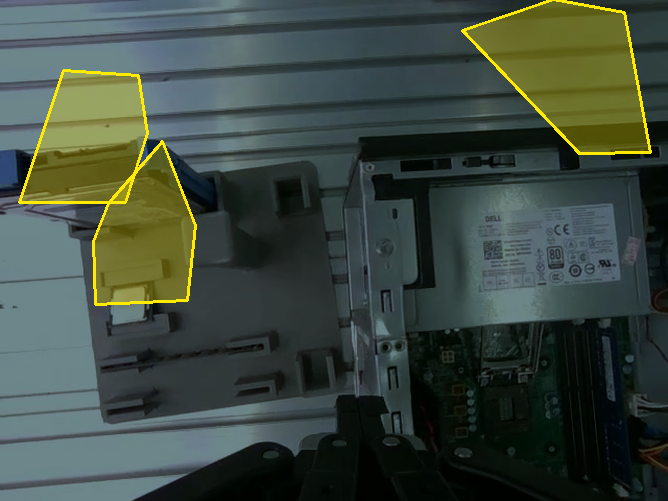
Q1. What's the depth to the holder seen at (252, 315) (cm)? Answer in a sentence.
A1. Its depth is about 36.7 cm.

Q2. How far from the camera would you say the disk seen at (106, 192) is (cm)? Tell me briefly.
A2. 23.3 cm.

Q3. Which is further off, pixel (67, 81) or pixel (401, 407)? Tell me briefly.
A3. Pixel (67, 81), I'd say.

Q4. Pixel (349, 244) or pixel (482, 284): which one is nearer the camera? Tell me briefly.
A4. Going with pixel (482, 284).

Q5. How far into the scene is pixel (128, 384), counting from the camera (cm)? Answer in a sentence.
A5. It's about 36.0 cm away.

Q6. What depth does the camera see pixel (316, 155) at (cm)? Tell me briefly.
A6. 38.1 cm, roughly.

